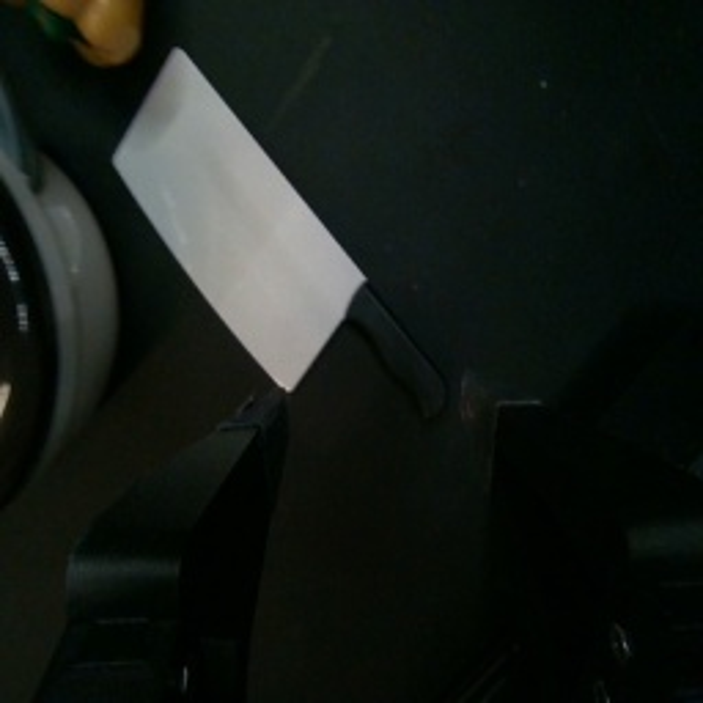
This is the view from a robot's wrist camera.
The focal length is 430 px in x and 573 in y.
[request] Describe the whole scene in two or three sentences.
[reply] A cleaver with a broad, pale blade and a dark handle lies on a dark surface between and beyond two black gripper fingers. Part of a rounded, light-coloured pot or similar container shows at the left edge, and a yellowish-orange object with a bit of green is in the top left corner. The lighting is dim.
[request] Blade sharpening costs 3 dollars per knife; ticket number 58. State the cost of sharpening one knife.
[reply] Sharpening one knife costs 3 dollars.
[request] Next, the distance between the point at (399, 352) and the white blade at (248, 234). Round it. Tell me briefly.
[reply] Just about 8 cm.
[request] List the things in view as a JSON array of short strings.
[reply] ["cleaver", "rounded light-coloured container", "yellowish-orange object with green", "black gripper fingers", "dark surface"]
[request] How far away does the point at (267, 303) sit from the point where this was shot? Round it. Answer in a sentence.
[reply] Its depth is about 20 cm.
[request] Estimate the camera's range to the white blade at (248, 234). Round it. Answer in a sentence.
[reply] I'd say 20 cm.
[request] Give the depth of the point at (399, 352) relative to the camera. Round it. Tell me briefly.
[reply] Roughly 20 cm.
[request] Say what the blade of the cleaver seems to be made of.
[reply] Metal, probably steel
